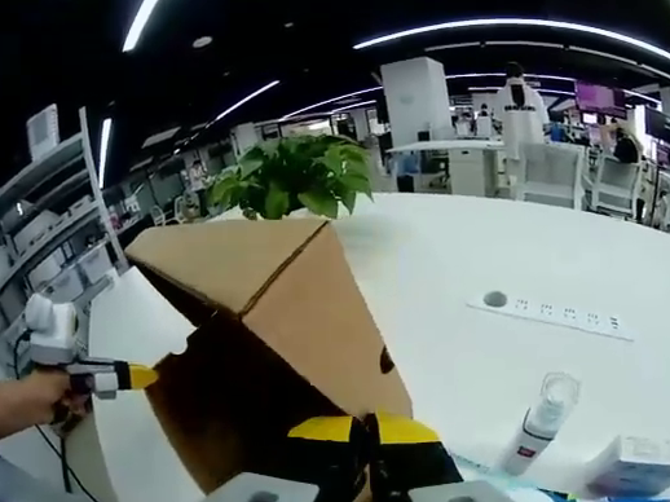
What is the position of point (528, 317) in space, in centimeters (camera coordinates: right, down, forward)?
(28.0, 9.0, 31.6)

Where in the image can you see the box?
(281,339)

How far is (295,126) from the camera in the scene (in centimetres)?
608.4

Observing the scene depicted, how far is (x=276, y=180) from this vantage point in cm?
55.9

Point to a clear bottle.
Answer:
(546, 417)

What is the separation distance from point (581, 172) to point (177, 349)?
2175 millimetres

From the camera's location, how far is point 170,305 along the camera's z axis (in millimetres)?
630

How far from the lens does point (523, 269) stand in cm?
42.2

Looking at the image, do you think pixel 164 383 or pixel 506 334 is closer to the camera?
pixel 164 383

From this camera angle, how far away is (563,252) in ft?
1.423

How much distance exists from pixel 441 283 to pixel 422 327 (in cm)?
11.9

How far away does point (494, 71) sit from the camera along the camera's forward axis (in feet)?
14.131

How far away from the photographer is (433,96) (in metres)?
4.456

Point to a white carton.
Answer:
(643, 466)

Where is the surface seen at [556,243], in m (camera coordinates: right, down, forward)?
(0.502, -0.034, 0.475)

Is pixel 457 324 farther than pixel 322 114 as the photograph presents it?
No

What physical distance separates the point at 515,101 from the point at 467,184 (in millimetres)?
1197

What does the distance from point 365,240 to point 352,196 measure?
121 millimetres

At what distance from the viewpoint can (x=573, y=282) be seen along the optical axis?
1.136 feet

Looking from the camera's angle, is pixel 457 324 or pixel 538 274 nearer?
pixel 457 324
